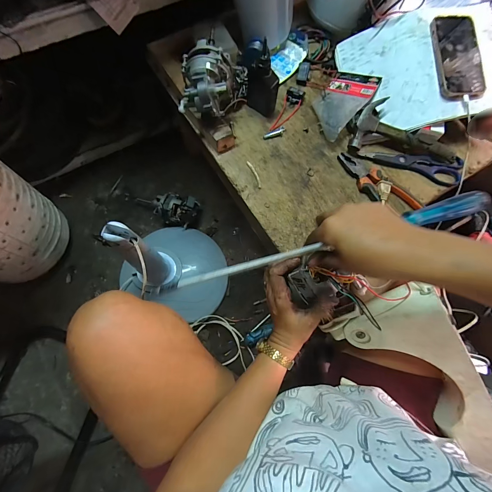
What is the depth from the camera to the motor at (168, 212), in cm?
82.6
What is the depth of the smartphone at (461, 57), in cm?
51.3
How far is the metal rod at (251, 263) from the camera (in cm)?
29.3
